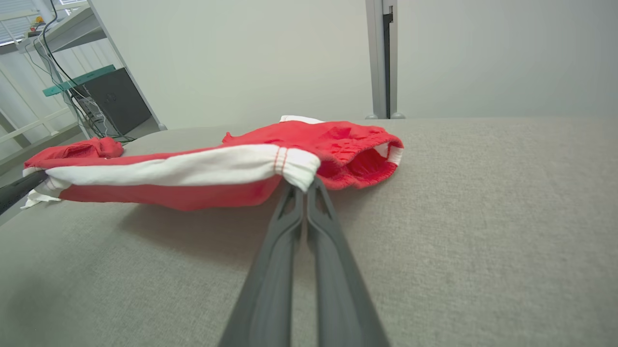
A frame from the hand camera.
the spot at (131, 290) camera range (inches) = 8.2
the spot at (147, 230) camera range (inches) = 10.5
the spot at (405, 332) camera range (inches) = 5.5
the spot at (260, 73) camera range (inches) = 28.8
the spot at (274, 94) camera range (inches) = 29.8
